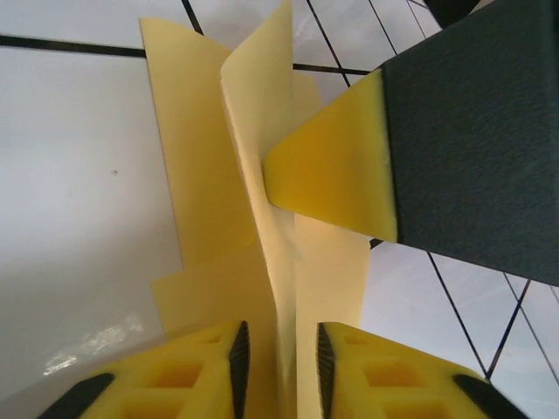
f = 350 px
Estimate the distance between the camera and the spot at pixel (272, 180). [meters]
0.098
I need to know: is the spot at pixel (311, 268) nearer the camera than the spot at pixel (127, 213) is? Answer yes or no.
No.
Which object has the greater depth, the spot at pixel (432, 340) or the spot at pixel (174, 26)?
spot at pixel (432, 340)
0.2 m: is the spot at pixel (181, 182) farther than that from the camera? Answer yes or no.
No.
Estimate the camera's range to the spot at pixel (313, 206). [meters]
0.087
